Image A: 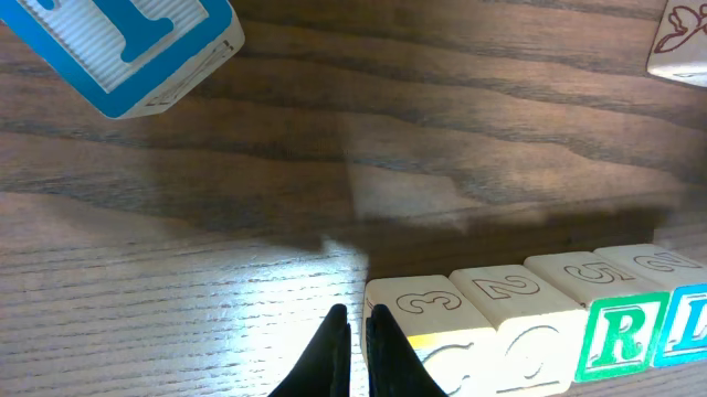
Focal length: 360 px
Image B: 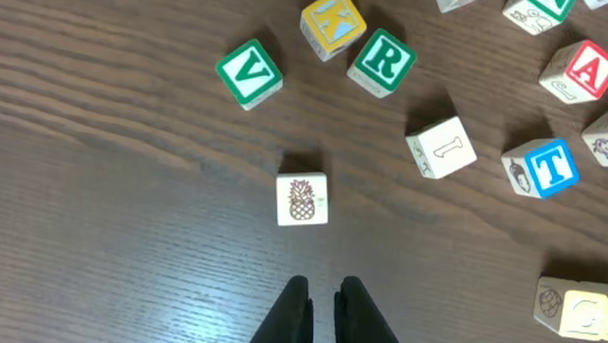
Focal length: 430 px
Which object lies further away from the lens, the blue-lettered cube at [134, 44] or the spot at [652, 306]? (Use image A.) The spot at [652, 306].
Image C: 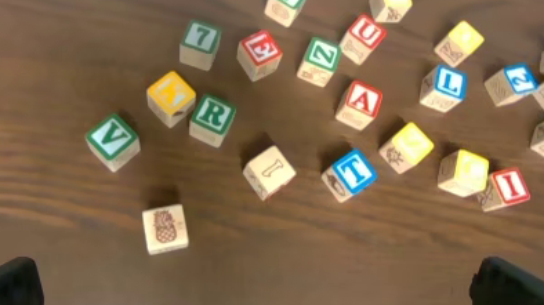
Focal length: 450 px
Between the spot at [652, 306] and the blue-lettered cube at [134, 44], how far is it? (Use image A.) Approximately 14.9 cm.
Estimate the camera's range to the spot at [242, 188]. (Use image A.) Approximately 10.1 cm.
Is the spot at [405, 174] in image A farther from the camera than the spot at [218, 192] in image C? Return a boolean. False
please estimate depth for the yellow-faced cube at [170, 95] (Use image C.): Approximately 36.7 cm.
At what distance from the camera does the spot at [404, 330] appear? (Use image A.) Approximately 9.4 cm.
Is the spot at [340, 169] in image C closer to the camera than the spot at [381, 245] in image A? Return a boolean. False
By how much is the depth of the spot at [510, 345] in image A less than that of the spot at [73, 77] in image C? 28.7 cm.
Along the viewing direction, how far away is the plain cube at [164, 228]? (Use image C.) Approximately 33.3 cm.
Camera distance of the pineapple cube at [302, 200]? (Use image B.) Approximately 26.1 cm.
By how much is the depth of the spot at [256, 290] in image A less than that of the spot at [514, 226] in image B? 19.0 cm.
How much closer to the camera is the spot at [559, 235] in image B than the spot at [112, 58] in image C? 9.7 cm.
